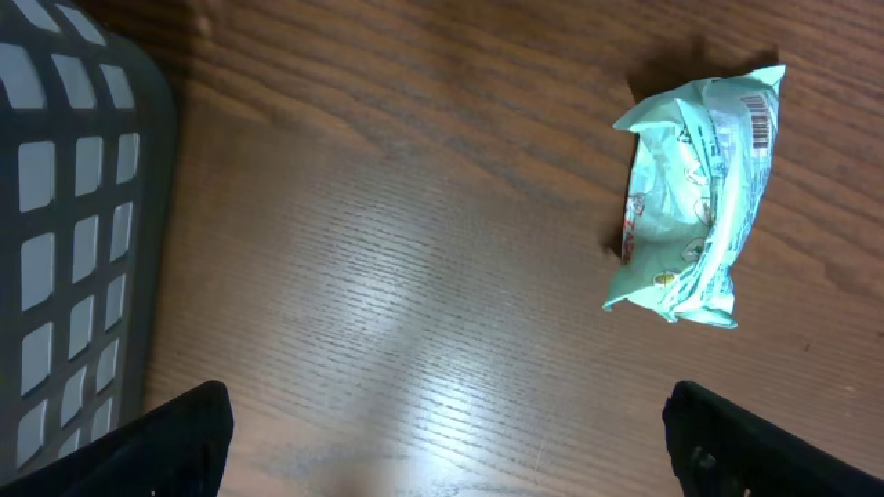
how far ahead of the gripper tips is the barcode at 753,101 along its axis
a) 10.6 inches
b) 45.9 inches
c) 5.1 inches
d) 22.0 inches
c) 5.1 inches
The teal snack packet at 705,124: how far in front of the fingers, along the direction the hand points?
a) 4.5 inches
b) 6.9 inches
a) 4.5 inches
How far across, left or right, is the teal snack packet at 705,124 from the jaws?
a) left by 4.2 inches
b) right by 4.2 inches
b) right by 4.2 inches
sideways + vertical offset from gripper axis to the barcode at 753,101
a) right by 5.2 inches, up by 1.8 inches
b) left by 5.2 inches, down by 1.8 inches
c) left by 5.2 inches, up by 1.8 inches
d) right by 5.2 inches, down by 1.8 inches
a) right by 5.2 inches, up by 1.8 inches
